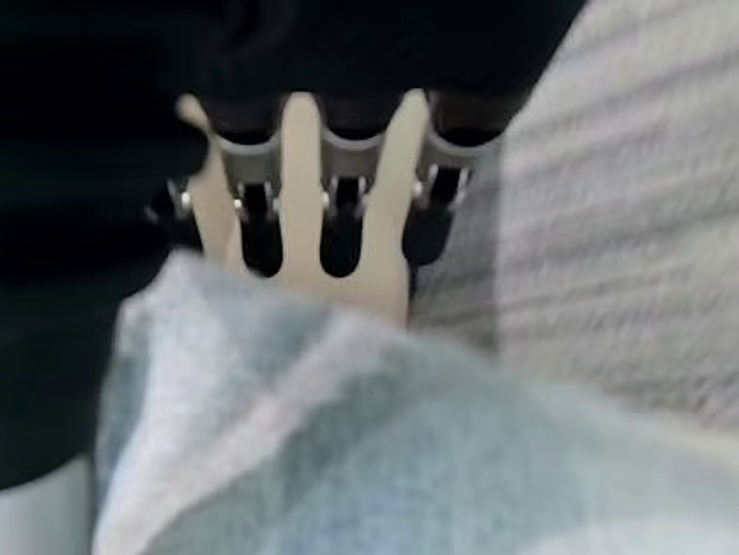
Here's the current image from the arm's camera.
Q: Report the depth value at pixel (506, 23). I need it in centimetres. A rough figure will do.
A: 8 centimetres.
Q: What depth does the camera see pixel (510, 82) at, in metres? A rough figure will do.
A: 0.09 metres.
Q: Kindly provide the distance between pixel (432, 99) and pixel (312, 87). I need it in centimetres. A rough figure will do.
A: 4 centimetres.
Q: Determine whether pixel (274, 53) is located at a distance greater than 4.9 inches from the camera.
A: No.
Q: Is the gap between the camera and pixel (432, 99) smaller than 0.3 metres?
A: Yes.
